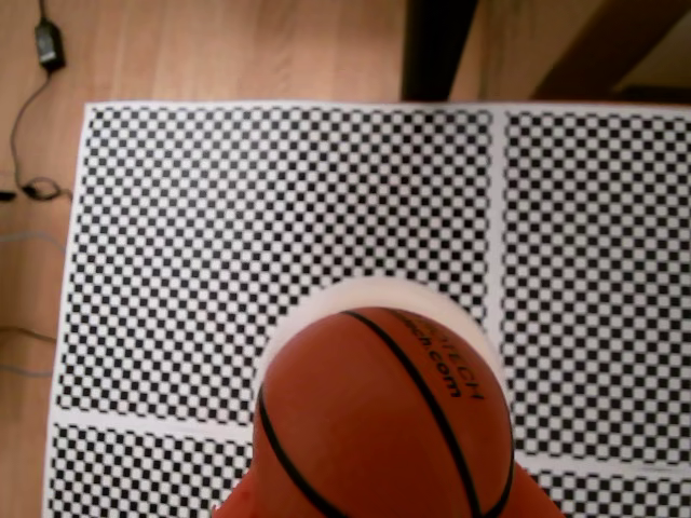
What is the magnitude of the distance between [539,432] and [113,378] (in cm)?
27.4

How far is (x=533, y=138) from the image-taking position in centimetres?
24.4

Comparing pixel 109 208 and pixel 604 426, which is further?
pixel 109 208

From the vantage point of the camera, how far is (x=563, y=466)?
8.60 inches

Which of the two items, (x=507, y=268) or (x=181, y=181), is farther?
(x=181, y=181)

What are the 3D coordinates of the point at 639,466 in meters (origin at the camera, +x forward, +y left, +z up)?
(0.213, -0.172, -0.117)

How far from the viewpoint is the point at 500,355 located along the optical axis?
9.06 inches

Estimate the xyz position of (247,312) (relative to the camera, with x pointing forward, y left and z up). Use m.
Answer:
(0.250, 0.064, -0.032)

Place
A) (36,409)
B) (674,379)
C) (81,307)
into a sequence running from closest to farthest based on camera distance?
(674,379), (81,307), (36,409)

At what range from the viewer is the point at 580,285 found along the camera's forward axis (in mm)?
230

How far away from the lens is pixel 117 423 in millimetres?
251

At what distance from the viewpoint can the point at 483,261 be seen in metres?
0.238

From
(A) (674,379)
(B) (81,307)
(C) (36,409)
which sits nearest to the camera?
(A) (674,379)

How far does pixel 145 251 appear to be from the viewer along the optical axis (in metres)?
0.261

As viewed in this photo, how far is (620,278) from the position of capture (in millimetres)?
228

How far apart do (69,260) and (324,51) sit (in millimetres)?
829

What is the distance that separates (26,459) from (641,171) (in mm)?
1264

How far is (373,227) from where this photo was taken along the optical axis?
24.7cm

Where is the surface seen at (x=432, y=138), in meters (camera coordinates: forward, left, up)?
(0.250, -0.059, 0.084)

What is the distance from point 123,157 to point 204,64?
2.635ft

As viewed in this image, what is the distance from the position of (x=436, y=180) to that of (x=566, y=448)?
0.179 metres

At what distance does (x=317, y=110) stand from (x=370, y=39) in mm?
770

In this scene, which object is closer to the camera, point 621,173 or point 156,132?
point 621,173
